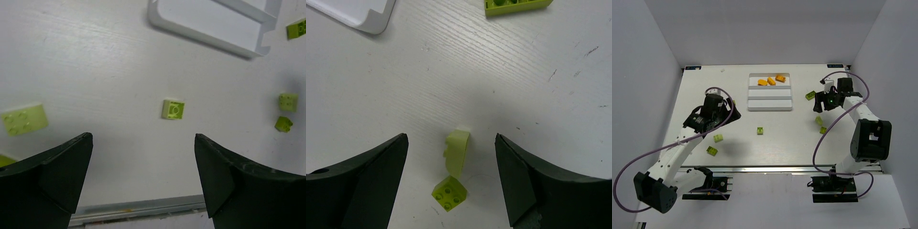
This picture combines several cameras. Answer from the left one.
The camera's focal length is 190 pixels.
Looking down the gripper's axis, the fingertips are behind the bigger lime brick at pixel (x=24, y=119) by 6.9 cm.
Distance from the fingertips to the one-stud lime brick at pixel (x=173, y=109): 19.2 cm.
The side of the gripper that the bigger lime brick at pixel (x=24, y=119) is on is the left.
